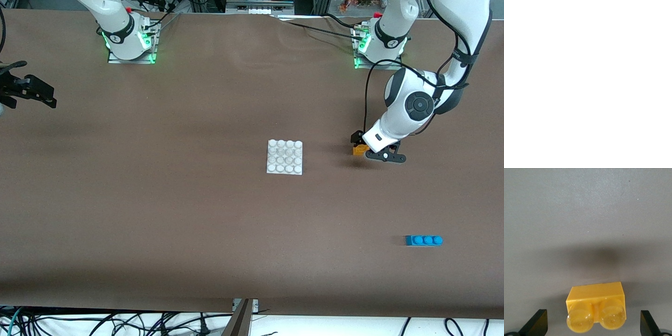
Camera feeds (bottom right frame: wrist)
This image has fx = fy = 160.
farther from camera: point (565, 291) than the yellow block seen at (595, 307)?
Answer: Yes.
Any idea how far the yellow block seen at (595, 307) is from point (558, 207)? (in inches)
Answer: 4.7 inches.
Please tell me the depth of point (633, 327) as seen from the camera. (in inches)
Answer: 8.3 inches.
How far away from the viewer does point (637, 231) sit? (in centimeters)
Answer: 18.4 centimeters.
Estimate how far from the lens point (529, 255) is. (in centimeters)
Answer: 20.0 centimeters.
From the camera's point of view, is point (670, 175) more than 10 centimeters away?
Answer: Yes.
